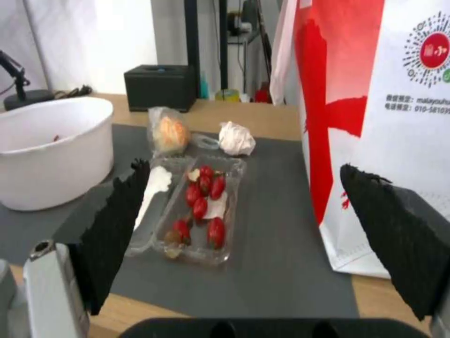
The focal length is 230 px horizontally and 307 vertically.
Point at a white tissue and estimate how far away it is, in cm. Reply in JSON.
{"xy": [236, 141], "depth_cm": 51.3}
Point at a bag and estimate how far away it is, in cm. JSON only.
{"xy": [372, 60], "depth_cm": 22.2}
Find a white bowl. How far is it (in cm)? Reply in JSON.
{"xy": [46, 172], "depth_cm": 38.3}
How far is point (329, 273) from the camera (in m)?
0.30
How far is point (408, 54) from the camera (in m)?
0.21
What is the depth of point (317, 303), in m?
0.27
